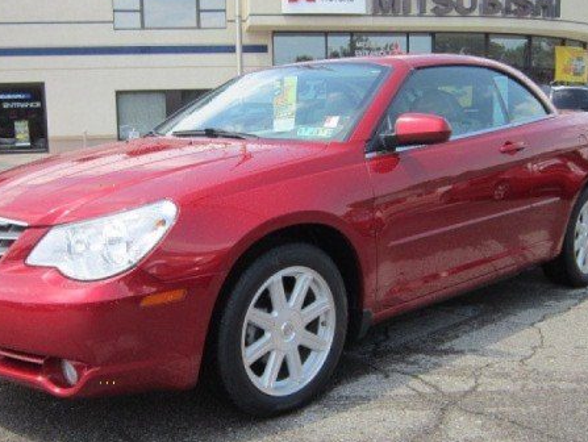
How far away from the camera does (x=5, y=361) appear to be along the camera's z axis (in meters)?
2.81

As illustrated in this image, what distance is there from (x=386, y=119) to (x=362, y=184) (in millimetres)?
485

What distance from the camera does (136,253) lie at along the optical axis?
270 cm

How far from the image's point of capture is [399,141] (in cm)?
360

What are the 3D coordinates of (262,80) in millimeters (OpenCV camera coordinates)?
(-190, -837, 4433)

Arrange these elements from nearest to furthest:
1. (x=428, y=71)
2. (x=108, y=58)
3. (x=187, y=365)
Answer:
(x=187, y=365) → (x=428, y=71) → (x=108, y=58)

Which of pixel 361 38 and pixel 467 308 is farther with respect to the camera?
pixel 361 38

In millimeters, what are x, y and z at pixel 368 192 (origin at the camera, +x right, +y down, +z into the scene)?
(349, -132, 3476)

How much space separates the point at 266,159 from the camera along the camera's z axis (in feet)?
10.8

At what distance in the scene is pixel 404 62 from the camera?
13.6 feet

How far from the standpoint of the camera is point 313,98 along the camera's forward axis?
3980mm

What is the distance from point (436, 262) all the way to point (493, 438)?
1.09 meters

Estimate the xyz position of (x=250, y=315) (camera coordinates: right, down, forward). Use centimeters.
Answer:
(-18, 39, 304)

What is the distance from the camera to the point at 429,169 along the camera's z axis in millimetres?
3814

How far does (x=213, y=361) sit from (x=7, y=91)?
25529mm

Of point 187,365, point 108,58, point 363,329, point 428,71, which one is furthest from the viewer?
point 108,58

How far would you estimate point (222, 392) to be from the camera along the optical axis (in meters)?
3.03

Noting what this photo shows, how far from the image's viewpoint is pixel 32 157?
24293mm

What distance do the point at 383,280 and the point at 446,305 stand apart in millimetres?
1557

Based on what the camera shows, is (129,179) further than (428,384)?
No

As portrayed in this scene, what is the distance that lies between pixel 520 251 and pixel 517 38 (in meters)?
26.6

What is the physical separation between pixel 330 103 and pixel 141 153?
102 cm

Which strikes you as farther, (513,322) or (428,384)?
(513,322)
